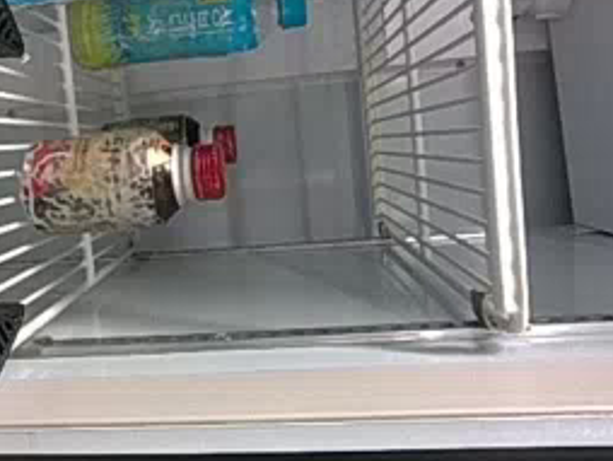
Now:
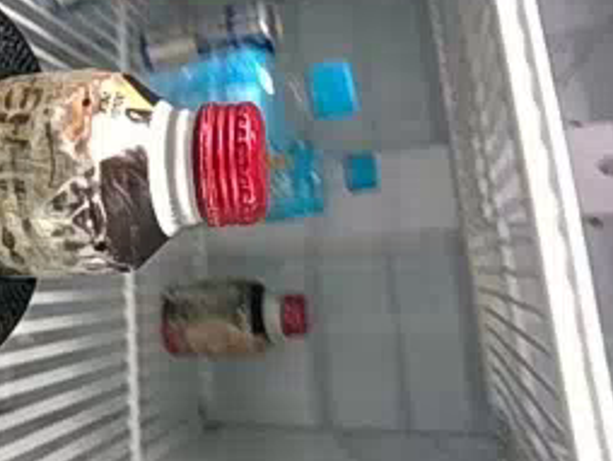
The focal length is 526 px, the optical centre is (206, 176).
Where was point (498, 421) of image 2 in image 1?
[380, 225]
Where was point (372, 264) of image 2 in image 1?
[282, 105]
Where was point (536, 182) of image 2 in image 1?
out of view
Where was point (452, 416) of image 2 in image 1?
[343, 228]
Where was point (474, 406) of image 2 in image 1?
[360, 218]
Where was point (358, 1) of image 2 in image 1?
out of view
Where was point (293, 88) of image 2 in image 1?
out of view
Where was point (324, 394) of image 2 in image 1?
[239, 221]
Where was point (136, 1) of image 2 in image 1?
out of view
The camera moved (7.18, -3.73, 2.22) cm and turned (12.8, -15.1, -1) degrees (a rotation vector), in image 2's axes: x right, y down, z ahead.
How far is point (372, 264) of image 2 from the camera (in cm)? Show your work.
Same point in image 1: (282, 105)
Lens distortion: small
Without the rotation = (282, 105) rotated by (-12.8, 15.1, 1) degrees = (433, 226)
Parallax in x = 433 - 372 = 61 px
Pixels from centre = 433 - 206 = 227 px
Depth = (focal length * move right - pixels from centre * move ahead) / parallax = (526 * 7.18 - 227 * 2.22) / 61 = (3776.68 - 503.94) / 61 = 3272.74 / 61 = 53.7 cm
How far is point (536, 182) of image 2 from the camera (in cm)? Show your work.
Same point in image 1: out of view, so can't triangulate
Estimated depth ~ 19.7 cm
